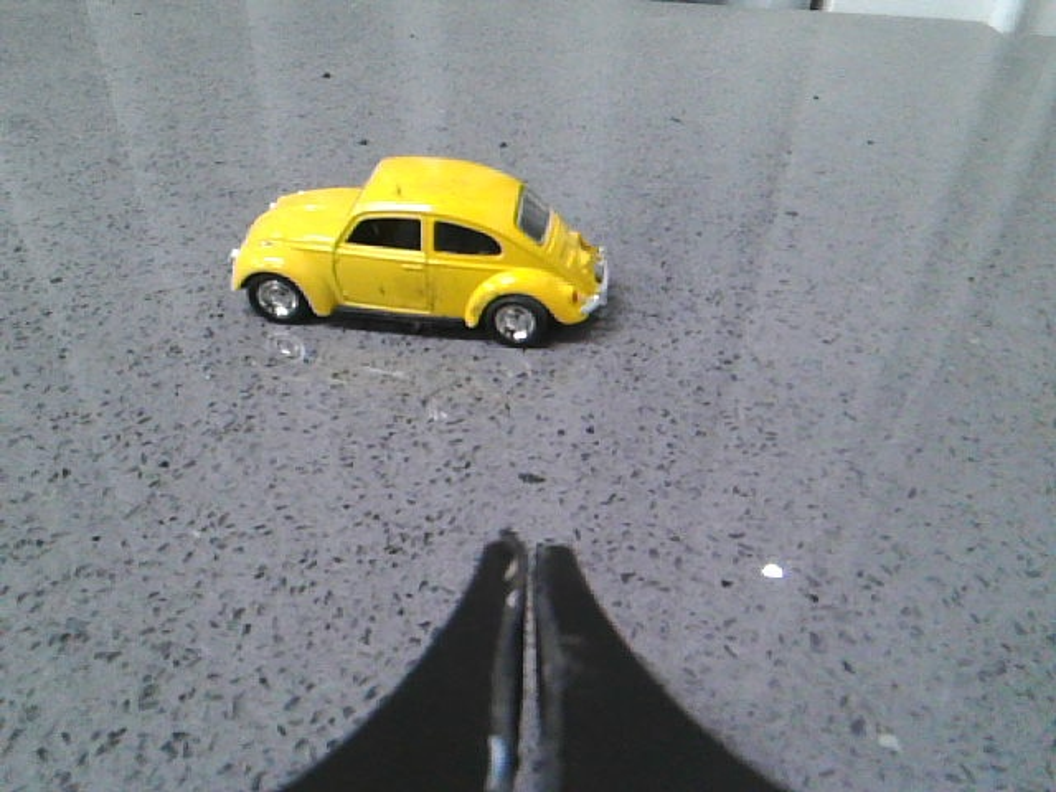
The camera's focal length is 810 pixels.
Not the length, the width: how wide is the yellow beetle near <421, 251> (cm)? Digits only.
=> 4.7
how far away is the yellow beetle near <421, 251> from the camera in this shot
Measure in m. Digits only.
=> 0.222
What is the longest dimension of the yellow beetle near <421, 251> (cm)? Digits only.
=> 10.7
